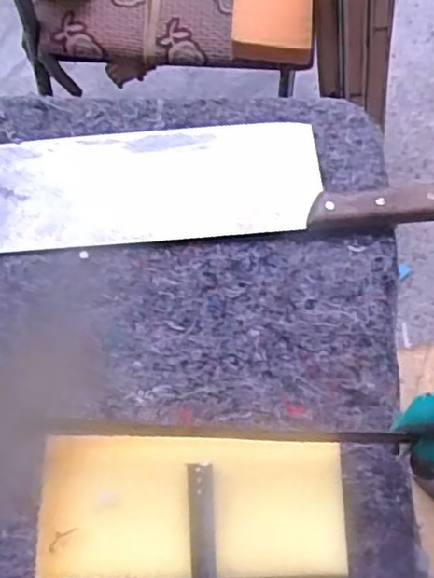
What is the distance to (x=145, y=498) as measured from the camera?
416 millimetres

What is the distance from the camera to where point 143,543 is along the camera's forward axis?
1.337 ft

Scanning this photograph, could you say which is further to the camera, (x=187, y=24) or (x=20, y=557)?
(x=187, y=24)

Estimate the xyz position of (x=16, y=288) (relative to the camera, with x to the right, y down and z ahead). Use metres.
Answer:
(-0.157, 0.000, 0.514)

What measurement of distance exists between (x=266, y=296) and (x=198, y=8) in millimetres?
529

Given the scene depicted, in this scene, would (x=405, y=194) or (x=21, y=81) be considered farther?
(x=21, y=81)

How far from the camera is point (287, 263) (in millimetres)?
527

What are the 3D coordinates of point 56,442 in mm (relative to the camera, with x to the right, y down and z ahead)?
(-105, 100, 421)

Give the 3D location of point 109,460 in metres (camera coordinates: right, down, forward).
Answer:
(-0.070, 0.112, 0.421)

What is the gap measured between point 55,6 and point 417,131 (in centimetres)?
75.5

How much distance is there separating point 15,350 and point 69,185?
14.8 cm

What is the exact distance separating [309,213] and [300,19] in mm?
407

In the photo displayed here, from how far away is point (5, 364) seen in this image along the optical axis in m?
0.486

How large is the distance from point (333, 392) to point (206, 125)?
0.842ft

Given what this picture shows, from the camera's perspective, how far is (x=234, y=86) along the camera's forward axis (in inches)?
52.94

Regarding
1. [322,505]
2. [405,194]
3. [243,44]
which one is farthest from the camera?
[243,44]

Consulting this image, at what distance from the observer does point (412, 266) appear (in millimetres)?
1224

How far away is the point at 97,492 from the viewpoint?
1.362 feet

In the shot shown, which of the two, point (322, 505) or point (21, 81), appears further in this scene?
point (21, 81)

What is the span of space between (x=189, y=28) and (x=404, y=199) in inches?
18.79

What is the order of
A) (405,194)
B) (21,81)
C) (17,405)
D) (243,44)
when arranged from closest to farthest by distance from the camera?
(17,405)
(405,194)
(243,44)
(21,81)

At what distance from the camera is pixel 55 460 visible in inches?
16.53

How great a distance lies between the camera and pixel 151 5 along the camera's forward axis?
898 millimetres
